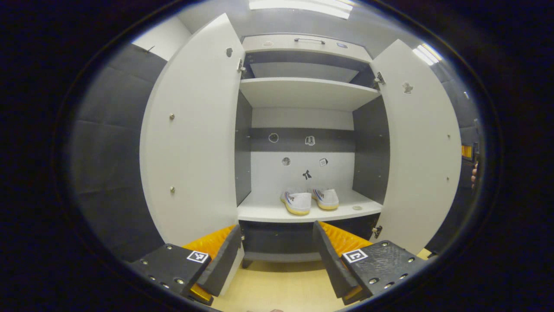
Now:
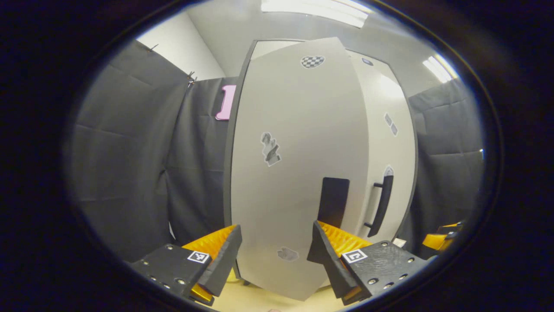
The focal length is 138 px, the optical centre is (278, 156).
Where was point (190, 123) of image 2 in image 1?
hidden
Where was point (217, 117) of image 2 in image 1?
hidden
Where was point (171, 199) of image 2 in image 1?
hidden
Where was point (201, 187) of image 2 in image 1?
hidden
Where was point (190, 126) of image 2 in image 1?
hidden
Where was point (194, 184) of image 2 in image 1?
hidden
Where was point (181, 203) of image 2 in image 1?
hidden
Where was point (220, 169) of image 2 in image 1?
hidden
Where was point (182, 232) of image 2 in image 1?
hidden
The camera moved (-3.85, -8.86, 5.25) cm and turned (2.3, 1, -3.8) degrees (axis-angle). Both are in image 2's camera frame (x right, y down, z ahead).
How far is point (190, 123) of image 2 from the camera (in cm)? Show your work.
In image 1: hidden, so can't triangulate
Estimated depth ≈ 86.1 cm
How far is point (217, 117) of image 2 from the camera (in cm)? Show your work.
In image 1: hidden, so can't triangulate
Estimated depth ≈ 90.7 cm
